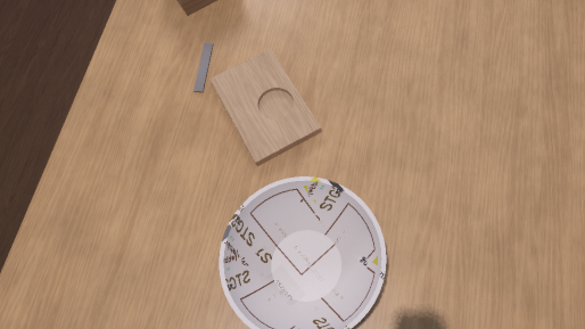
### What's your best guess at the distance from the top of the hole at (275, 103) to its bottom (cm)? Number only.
0.7

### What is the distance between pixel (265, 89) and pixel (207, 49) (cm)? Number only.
10.4

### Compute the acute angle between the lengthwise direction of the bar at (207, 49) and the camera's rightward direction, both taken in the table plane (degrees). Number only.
83

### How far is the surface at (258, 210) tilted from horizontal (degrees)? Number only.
58

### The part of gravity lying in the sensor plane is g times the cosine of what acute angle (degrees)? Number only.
68

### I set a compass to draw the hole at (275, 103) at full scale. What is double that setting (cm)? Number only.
4.3

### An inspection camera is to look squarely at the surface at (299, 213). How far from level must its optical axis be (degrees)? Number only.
40

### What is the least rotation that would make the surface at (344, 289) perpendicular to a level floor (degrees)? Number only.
41

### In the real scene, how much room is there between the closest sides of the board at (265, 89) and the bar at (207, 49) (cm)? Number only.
0.8

